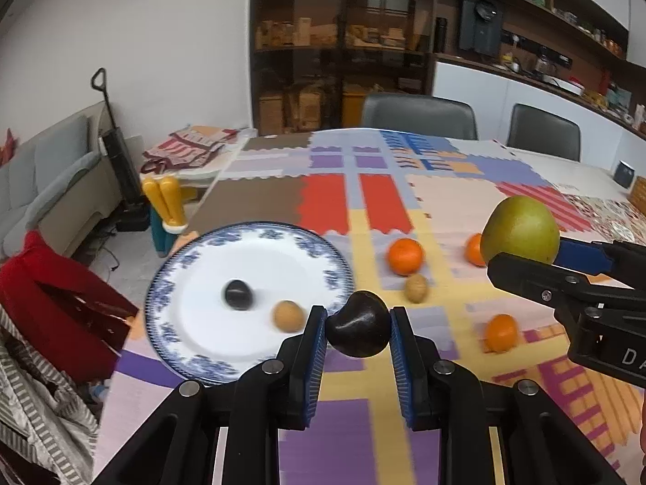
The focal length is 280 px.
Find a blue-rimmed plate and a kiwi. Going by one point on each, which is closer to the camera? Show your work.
Blue-rimmed plate: at (169, 298), depth ≈ 23.9 cm
Kiwi: at (415, 287), depth ≈ 26.6 cm
Compare the depths: 23.9 < 26.6
Answer: blue-rimmed plate
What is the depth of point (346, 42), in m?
1.03
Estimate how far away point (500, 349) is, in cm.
22.0
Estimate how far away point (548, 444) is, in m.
0.04
